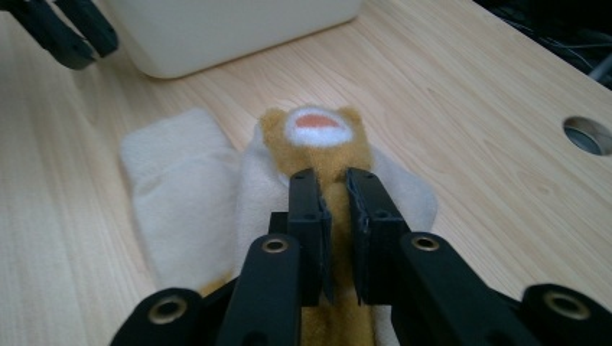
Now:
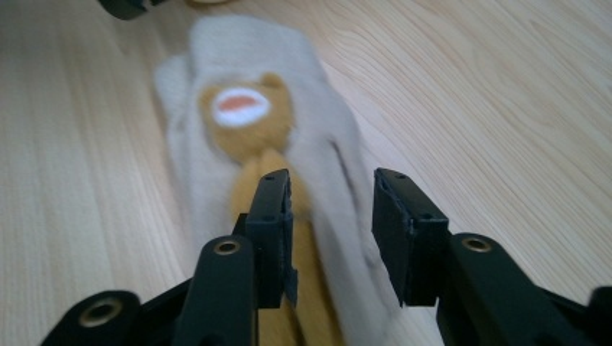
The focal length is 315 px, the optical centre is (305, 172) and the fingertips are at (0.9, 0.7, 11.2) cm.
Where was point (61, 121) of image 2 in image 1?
[33, 188]
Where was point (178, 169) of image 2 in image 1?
[142, 225]
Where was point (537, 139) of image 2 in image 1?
[433, 182]
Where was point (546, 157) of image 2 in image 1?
[439, 197]
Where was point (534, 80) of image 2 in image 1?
[431, 135]
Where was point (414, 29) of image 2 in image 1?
[339, 97]
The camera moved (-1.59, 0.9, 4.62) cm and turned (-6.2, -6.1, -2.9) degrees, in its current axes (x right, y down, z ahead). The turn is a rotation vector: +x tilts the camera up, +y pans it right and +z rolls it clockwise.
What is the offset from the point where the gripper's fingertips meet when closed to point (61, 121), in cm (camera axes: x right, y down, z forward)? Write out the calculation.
Same point in image 1: (33, 188)
Lens distortion: small
Corrected for the turn = (33, 188) rotated by (6.2, 6.1, 2.9) degrees = (87, 142)
Shift in x = 87 - 61 = 26 px
Pixels from centre = 87 - 305 = -218 px
Depth = (focal length · move right - pixels from centre · move ahead) / shift = (315 · (-1.59) - (-218) · 4.62) / 26 = (-500.85 - (-1007.16)) / 26 = 506.31 / 26 = 19.5 cm
Right of the camera ≈ -15.3 cm
Down from the camera ≈ -3.2 cm
Offset = (right, down, depth) - fingertips = (-15.3, -3.2, 19.5) - (0.9, 0.7, 11.2) = (-16.2, -3.9, 8.3) cm
Between the fingers? no
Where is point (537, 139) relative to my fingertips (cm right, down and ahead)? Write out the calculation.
Same point in image 1: (433, 182)
Lens distortion: small
Corrected for the turn = (433, 182) rotated by (6.2, 6.1, 2.9) degrees = (474, 155)
Shift in x = 474 - 537 = -63 px
Pixels from centre = 474 - 305 = 169 px
Depth = (focal length · move right - pixels from centre · move ahead) / shift = (315 · (-1.59) - 169 · 4.62) / (-63) = (-500.85 - 780.78) / (-63) = -1281.63 / (-63) = 20.3 cm
Right of the camera ≈ 15.1 cm
Down from the camera ≈ -2.2 cm
Offset = (right, down, depth) - fingertips = (15.1, -2.2, 20.3) - (0.9, 0.7, 11.2) = (14.2, -2.9, 9.1) cm
Between the fingers? no
